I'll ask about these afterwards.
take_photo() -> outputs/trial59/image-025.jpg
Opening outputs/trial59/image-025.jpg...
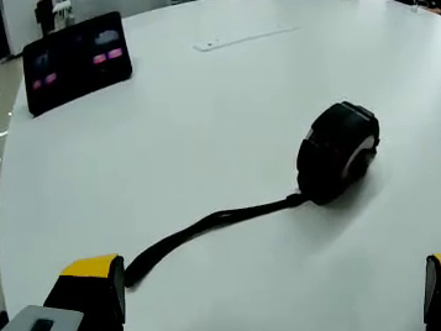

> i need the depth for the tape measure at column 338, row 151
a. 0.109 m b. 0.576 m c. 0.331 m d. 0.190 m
d
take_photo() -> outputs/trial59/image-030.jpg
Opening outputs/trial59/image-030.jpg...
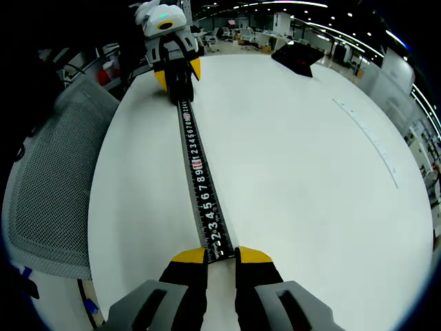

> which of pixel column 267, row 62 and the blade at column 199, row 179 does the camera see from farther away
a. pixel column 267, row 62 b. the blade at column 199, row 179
a
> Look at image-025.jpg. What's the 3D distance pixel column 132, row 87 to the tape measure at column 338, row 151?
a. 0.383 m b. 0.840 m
a
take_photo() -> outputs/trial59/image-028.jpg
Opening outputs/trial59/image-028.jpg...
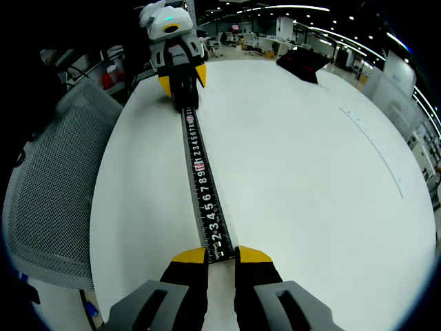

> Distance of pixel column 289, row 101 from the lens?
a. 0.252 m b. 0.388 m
a
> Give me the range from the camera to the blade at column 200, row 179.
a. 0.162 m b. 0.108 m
a
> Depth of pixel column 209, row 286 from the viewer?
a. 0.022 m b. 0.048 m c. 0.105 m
c
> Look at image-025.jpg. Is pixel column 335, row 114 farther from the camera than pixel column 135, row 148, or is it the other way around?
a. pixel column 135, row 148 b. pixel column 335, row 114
a
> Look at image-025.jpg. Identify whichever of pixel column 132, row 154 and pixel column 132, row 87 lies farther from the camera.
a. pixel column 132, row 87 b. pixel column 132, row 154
a
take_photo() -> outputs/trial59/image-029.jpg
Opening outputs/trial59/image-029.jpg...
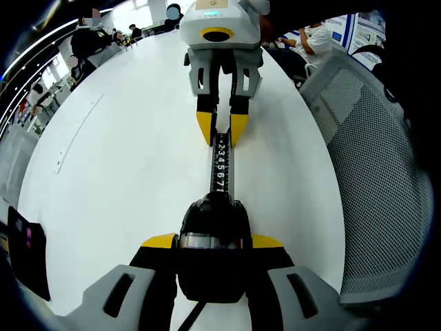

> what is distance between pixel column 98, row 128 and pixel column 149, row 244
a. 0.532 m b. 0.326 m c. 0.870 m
b
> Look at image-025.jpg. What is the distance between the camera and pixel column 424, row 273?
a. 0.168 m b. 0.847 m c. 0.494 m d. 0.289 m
a
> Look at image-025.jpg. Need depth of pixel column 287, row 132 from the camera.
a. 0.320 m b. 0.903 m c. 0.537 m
a
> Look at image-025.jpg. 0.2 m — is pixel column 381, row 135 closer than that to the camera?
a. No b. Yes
a
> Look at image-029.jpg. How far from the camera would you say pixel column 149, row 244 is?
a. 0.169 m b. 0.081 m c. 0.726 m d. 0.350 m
b
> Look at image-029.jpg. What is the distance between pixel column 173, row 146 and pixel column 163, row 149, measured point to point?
0.016 m
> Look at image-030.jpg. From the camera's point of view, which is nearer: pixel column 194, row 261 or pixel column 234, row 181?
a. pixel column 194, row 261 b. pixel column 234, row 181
a
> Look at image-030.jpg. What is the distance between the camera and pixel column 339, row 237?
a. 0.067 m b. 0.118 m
b
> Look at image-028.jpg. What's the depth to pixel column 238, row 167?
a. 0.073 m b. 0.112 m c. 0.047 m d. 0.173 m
d
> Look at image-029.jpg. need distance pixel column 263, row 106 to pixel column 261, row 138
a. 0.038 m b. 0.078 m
b
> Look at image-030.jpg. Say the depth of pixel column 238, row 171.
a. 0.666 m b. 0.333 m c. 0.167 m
c
